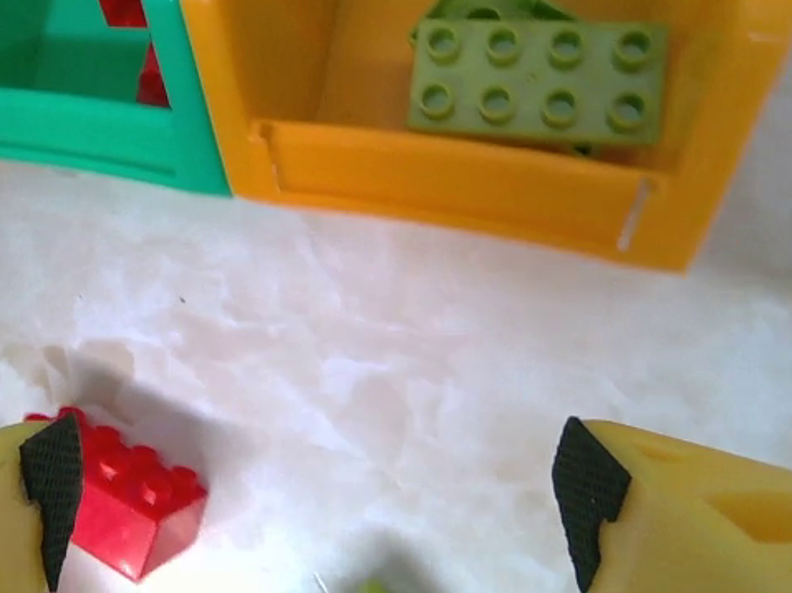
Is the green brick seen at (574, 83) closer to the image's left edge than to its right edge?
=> no
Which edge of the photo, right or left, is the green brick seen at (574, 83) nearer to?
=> right
